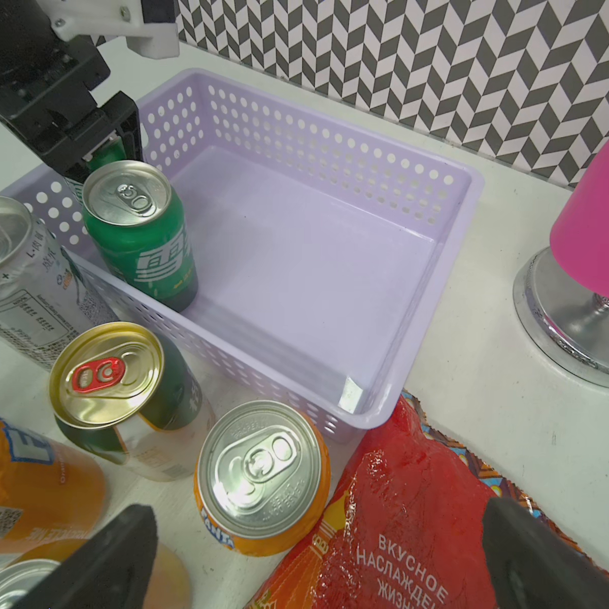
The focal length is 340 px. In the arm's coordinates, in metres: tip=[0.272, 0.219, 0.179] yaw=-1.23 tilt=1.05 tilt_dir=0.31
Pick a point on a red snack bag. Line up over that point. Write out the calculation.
Red snack bag: at (407, 500)
Where the gripper would land: (299, 526)
Gap right in the picture ≈ 0.070 m
Gap up in the picture ≈ 0.019 m
Picture right, in the arm's axes = (cos(yaw), sin(yaw)) = (cos(-1.23), sin(-1.23)) = (0.334, -0.942)
Picture up, in the arm's axes = (-sin(yaw), cos(yaw)) = (0.942, 0.334)
Move = gap right · picture right + gap up · picture up = 0.070 · (0.334, -0.942) + 0.019 · (0.942, 0.334) = (0.041, -0.060) m
New position = tip + move = (0.272, 0.219) + (0.041, -0.060) = (0.313, 0.159) m
Length of the move = √(0.041² + (-0.060)²) = 0.073 m
Lined up before moving (within 0.02 m)? 0.073 ≥ 0.02, so no
